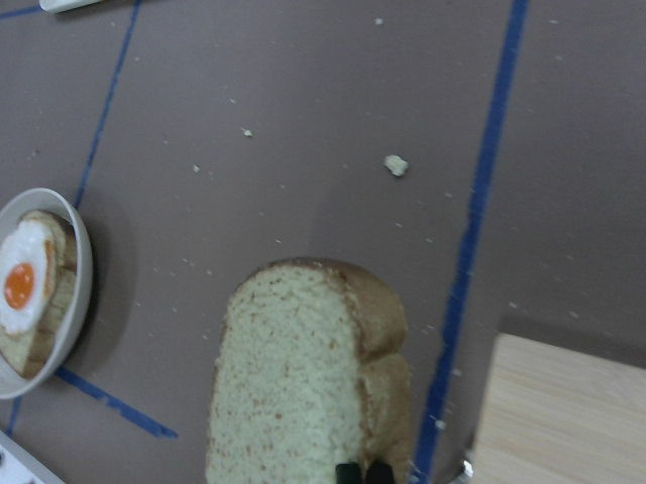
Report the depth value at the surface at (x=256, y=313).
Somewhere near 16.9cm.
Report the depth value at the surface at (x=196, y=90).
Somewhere near 42.4cm.
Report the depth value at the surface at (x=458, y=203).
Somewhere near 27.7cm.
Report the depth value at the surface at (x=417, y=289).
Somewhere near 27.7cm.
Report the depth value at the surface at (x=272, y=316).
Somewhere near 16.3cm.
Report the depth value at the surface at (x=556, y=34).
Somewhere near 26.9cm.
